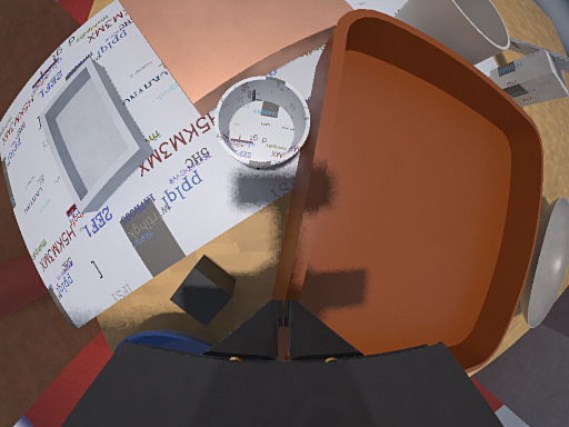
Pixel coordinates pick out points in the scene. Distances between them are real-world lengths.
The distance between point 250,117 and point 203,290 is 12.4 cm.
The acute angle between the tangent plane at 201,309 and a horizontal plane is 0°.
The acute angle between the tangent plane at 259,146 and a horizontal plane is 0°.
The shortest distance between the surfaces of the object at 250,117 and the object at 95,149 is 5.6 cm.
